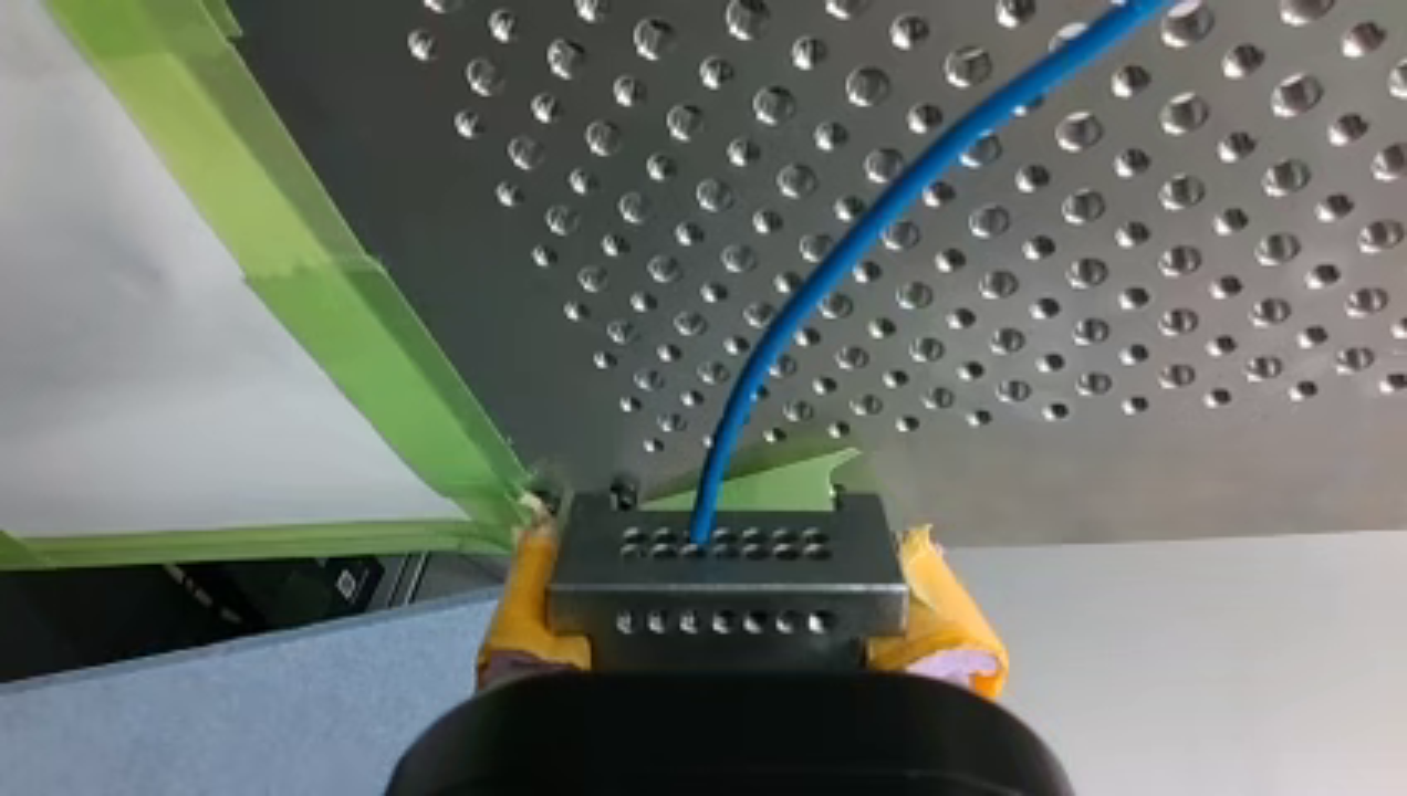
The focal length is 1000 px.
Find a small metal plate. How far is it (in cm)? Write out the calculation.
Pixel: (768, 598)
Endpoints: (552, 582), (904, 582)
Size in the image = 904 - 552 = 352 px
Real size: about 3.9 cm
Distance = focal length * real size / size in the image = 1000 * 3.9 / 352 = 11.1 cm
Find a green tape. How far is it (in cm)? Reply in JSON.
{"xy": [154, 41], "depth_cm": 22.5}
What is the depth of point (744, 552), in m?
0.12
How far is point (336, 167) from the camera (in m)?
0.25
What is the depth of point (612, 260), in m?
0.26
